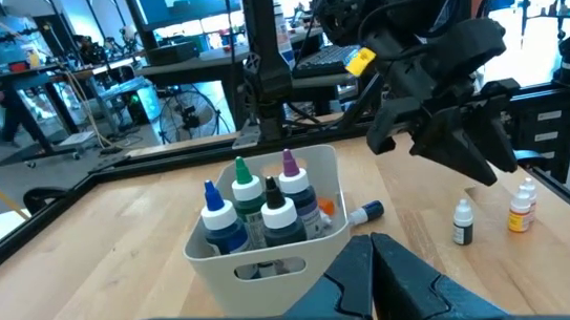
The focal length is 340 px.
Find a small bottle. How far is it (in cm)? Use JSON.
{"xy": [462, 236], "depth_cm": 33.8}
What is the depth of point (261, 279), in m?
0.28
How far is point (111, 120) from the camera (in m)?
3.80
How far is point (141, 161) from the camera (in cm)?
70.4
